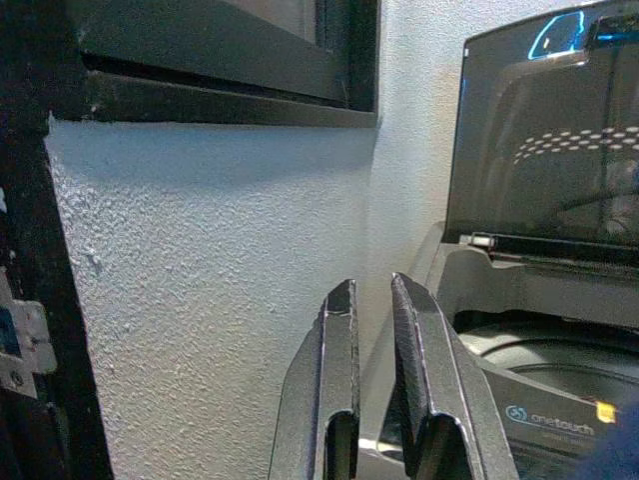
<question>Calculate the distance from the surface at (99, 245) to the surface at (119, 14). Tell me briefly.</question>
<answer>I get 0.131 m.</answer>
<question>Quick one: depth of the wall at pixel (221, 281)? Tell me briefly.</question>
<answer>Approximately 0.356 m.</answer>
<question>Identify whichever of the surface at (27, 91) and the surface at (456, 431) lies farther from the camera. Tell me briefly.</question>
<answer>My answer is the surface at (27, 91).</answer>
<question>Report the depth value at the surface at (442, 27). Tell me briefly.</question>
<answer>I'd say 0.687 m.</answer>
